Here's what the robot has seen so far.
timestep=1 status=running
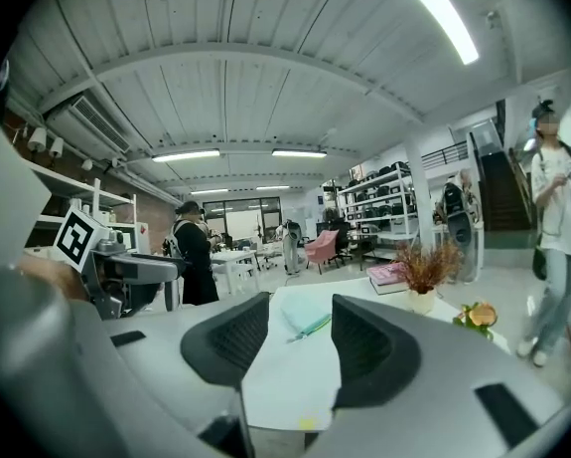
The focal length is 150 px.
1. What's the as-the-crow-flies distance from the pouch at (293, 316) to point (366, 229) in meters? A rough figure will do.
3.5 m
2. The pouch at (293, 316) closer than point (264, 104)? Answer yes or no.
Yes
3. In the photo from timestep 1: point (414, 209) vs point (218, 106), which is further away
Point (414, 209)
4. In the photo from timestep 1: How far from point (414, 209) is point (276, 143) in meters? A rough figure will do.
3.2 m
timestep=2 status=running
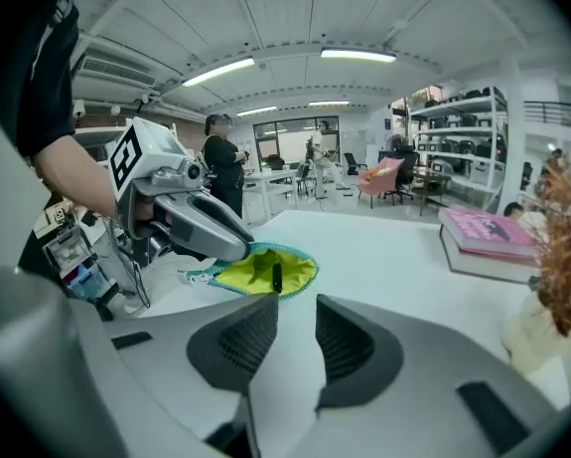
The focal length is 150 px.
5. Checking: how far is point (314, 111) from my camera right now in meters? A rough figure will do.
4.3 m
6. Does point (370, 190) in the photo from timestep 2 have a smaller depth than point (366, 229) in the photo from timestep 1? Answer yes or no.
Yes
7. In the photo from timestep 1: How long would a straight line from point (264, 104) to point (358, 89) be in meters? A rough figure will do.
1.3 m
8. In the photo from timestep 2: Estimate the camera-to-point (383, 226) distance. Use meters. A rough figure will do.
0.4 m
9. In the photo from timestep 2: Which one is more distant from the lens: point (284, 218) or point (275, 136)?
Point (275, 136)
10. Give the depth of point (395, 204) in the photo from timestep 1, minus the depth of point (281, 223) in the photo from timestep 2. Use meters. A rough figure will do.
2.0 m
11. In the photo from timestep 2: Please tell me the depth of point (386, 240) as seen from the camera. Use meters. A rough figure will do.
0.3 m
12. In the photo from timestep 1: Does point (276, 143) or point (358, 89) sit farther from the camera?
Point (276, 143)
